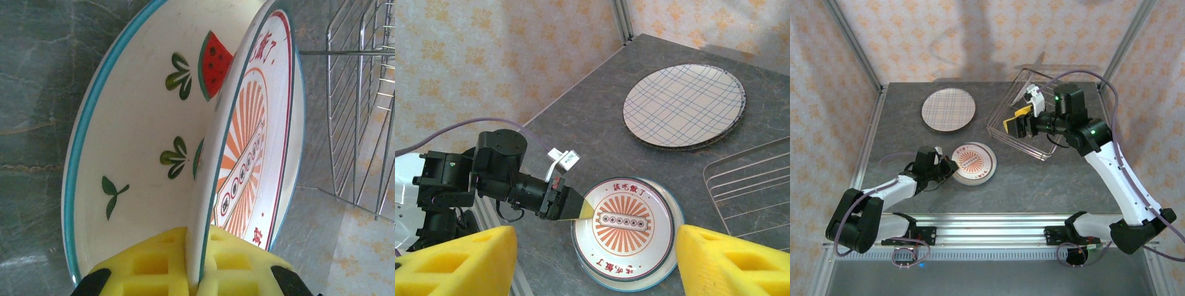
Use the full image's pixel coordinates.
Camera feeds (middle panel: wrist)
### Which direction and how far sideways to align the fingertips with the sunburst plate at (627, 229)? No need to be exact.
right: 6 centimetres

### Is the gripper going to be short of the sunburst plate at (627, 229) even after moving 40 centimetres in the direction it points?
nope

